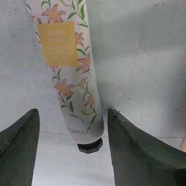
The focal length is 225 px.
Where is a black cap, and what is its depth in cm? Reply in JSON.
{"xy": [90, 146], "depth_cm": 15.0}
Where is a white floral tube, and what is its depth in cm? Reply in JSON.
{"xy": [61, 48], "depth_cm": 11.6}
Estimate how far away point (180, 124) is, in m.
0.128
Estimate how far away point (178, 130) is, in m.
0.132
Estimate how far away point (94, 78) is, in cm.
13.0
